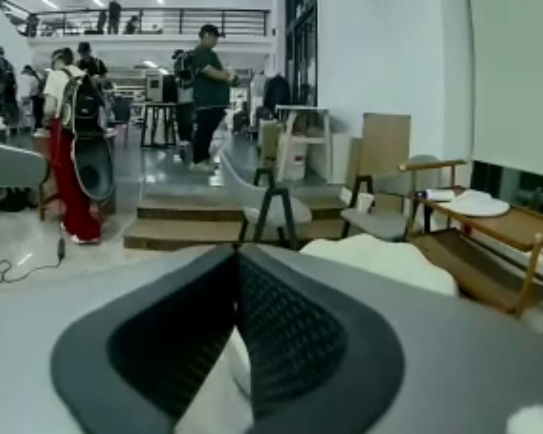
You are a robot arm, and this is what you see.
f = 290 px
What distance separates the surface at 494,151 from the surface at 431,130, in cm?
Roughly 39.1 cm.

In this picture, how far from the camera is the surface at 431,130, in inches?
64.9 in, roughly.

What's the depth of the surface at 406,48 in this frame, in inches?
It's about 66.9 in away.

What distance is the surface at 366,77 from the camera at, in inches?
Estimated at 92.2 in.

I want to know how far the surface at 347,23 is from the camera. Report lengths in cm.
I'd estimate 250.1 cm.

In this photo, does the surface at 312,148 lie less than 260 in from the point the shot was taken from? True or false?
True

